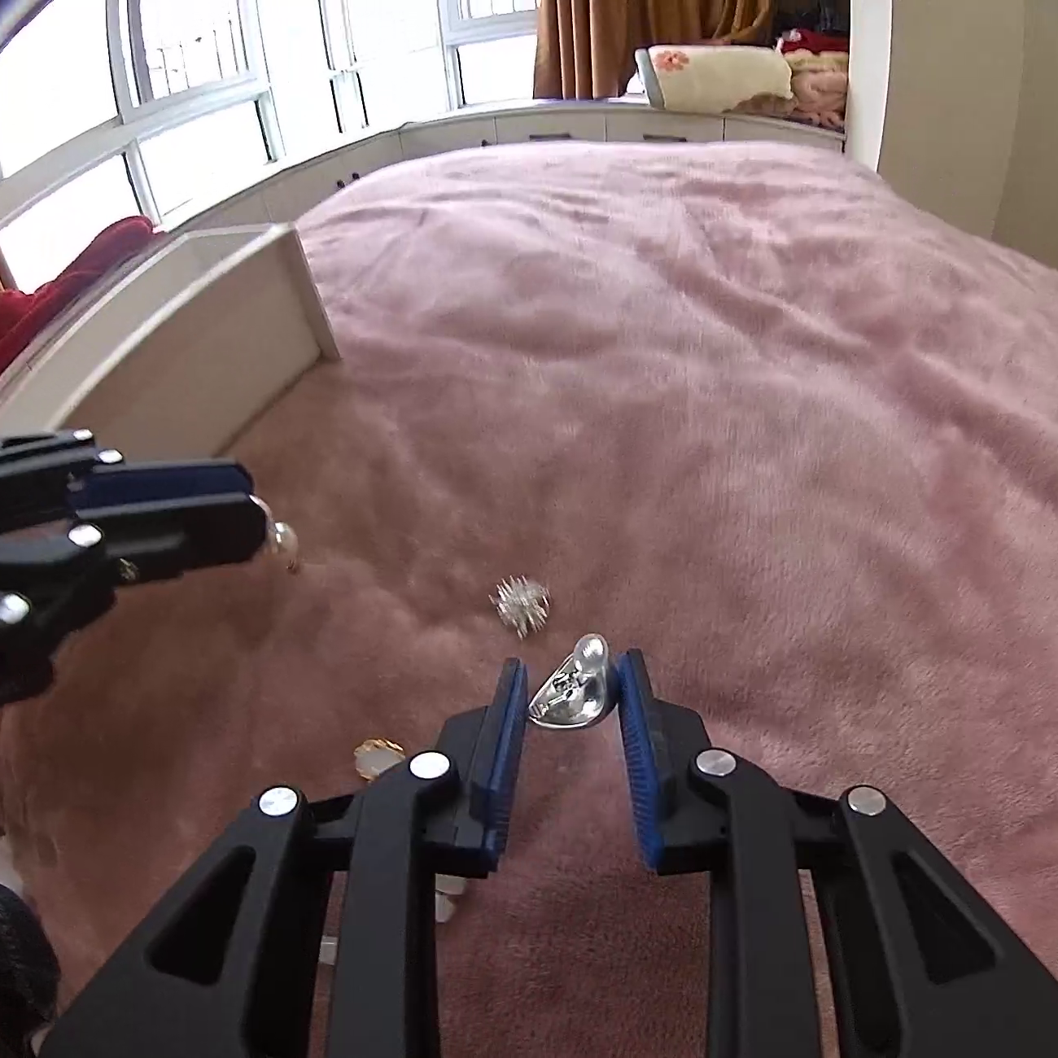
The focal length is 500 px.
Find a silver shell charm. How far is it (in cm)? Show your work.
Position in the image: (581, 692)
Edge pixels: (556, 670), (609, 714)
Size in pixels = √((609 - 556)² + (714 - 670)²) = 69 px
True size ≈ 1.7 cm
Depth = focal length × true size / size in pixels = 500 × 1.7 / 69 = 12.3 cm
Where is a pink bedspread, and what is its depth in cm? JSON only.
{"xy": [898, 509], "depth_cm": 16.7}
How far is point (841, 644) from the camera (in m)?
0.142
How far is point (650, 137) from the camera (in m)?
1.131
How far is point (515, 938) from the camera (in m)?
0.109
